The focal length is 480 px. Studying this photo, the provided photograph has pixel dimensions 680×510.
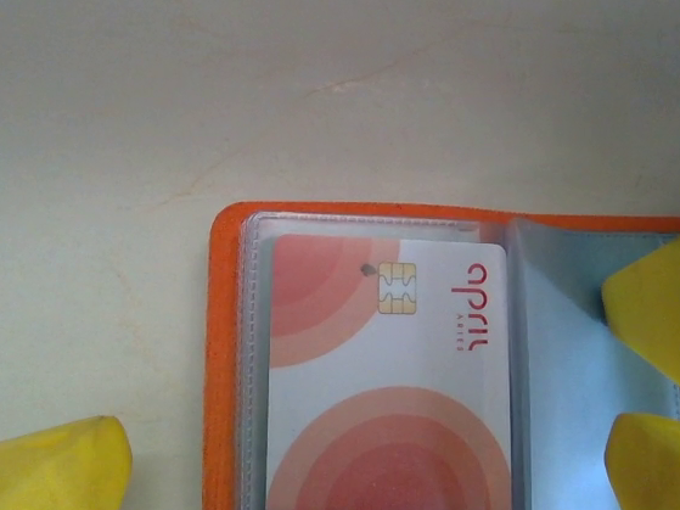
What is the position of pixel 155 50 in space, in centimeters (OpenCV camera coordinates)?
(-4.7, -5.2, 12.4)

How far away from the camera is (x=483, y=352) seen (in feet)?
0.356

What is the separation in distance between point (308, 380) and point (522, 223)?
0.212ft

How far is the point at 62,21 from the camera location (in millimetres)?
123

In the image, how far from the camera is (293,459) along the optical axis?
102 millimetres

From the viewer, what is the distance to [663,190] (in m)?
0.131

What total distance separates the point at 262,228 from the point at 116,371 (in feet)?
0.158

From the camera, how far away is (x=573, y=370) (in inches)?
4.36

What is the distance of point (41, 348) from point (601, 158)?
0.152 m

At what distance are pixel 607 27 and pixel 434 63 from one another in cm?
5.4

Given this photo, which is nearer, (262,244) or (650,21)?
(262,244)

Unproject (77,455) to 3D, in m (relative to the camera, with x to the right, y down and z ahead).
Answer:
(-0.044, 0.034, 0.081)

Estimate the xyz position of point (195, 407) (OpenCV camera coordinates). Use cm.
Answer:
(-3.4, 3.6, 11.4)

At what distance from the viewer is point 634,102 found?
0.439 ft

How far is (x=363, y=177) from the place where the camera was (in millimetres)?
124

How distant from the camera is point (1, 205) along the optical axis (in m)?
0.116

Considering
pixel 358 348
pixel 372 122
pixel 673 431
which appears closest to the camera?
pixel 673 431

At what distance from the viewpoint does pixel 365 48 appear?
0.422ft

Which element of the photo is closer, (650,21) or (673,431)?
(673,431)

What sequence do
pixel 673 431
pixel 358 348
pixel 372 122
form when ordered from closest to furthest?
pixel 673 431 < pixel 358 348 < pixel 372 122

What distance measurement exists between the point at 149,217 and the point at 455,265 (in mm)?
75

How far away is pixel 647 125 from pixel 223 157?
0.119 m

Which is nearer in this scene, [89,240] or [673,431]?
[673,431]
